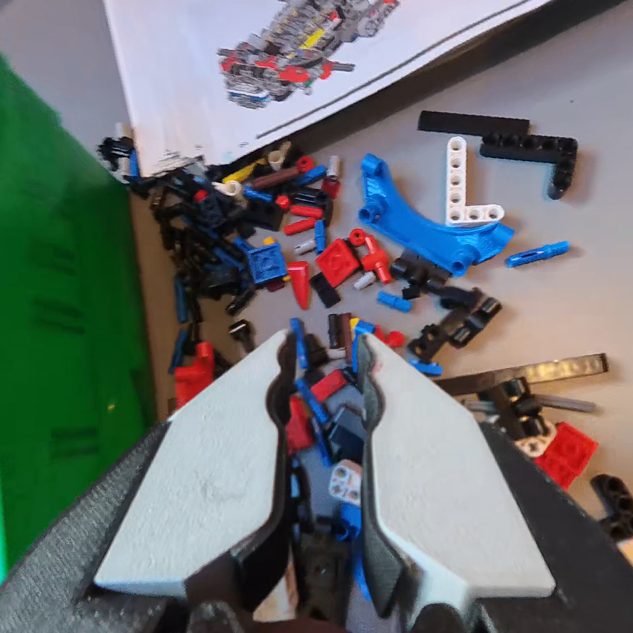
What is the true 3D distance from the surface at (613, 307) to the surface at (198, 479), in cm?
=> ~18.4cm
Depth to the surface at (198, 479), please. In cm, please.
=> ~7.7cm
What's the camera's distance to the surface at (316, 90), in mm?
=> ~212mm
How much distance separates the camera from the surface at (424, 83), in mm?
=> ~222mm
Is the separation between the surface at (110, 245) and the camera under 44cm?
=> Yes
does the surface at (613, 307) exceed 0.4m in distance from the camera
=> No
